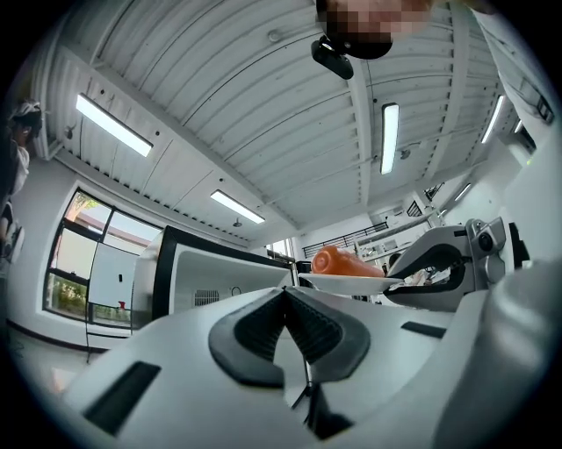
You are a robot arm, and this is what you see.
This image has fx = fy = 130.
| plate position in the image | 347,281 |
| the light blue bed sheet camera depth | not in view |
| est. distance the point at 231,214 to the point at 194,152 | 1.8 metres |
